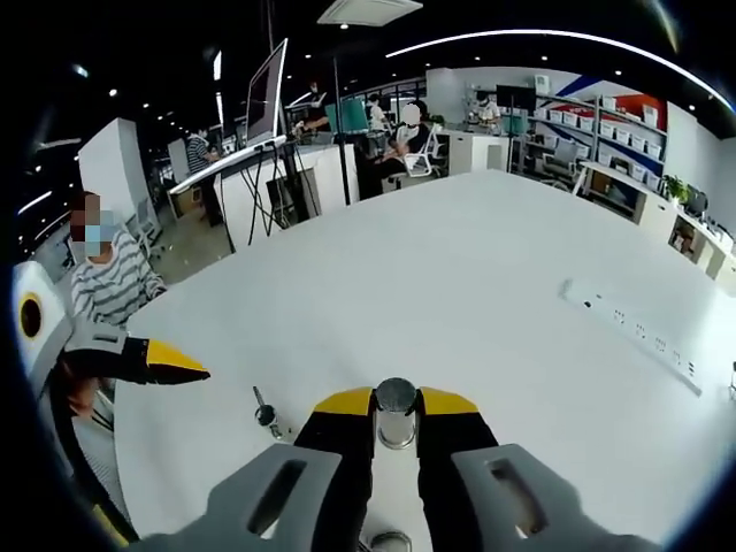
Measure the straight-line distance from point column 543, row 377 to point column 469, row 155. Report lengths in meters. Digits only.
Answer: 3.214
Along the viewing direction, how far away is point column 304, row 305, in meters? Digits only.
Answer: 0.268
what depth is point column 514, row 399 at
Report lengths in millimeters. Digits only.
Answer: 158
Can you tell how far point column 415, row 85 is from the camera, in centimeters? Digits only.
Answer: 404.8
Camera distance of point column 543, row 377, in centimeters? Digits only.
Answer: 16.7
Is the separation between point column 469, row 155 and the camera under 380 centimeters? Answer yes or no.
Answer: Yes.
